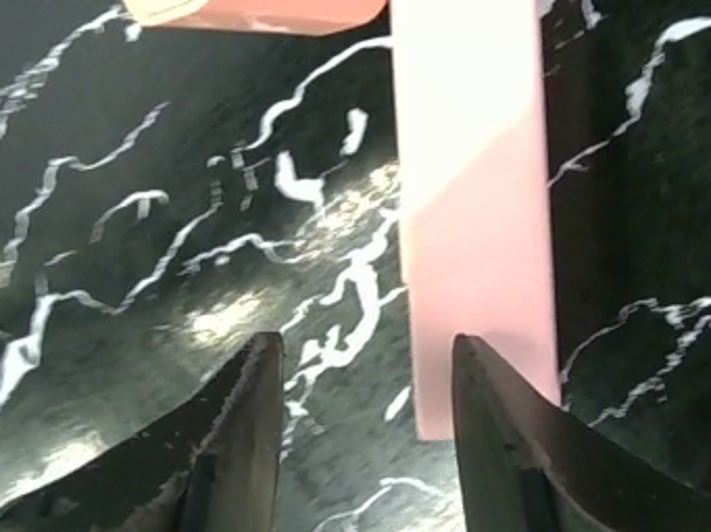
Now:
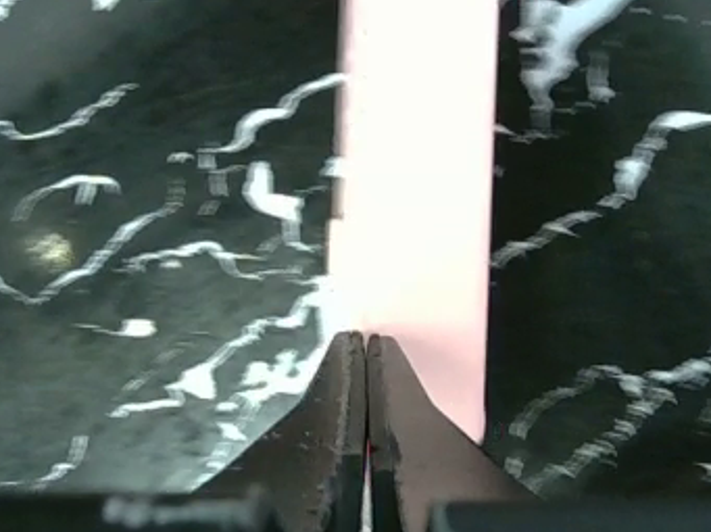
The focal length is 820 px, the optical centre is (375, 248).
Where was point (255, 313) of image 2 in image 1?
[301, 295]
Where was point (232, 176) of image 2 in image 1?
[260, 170]
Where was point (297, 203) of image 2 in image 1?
[320, 185]
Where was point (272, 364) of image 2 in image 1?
[322, 340]
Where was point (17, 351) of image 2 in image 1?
[111, 358]
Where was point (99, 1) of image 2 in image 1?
[129, 33]
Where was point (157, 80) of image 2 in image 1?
[185, 94]
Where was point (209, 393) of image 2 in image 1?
hidden
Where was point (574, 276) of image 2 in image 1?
[595, 212]
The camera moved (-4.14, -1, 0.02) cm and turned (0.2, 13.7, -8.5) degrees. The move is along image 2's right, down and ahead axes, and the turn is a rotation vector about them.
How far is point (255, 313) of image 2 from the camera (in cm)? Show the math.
In image 1: (301, 295)
Lens distortion: small
With the camera's turn undone = (301, 295) rotated by (-0.2, -13.7, 8.5) degrees = (89, 273)
Shift in x = 89 - 255 = -166 px
Pixels from centre = 89 - 375 = -286 px
Depth = (focal length × move right - pixels from centre × move ahead) / shift = (820 × (-4.14) - (-286) × 0.02) / (-166) = (-3394.8 - (-5.72)) / (-166) = -3389.08 / (-166) = 20.4 cm
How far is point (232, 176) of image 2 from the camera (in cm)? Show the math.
In image 1: (260, 170)
Lens distortion: small
With the camera's turn undone = (260, 170) rotated by (-0.2, -13.7, 8.5) degrees = (64, 136)
Shift in x = 64 - 232 = -168 px
Pixels from centre = 64 - 375 = -311 px
Depth = (focal length × move right - pixels from centre × move ahead) / shift = (820 × (-4.14) - (-311) × 0.02) / (-168) = (-3394.8 - (-6.22)) / (-168) = -3388.58 / (-168) = 20.2 cm
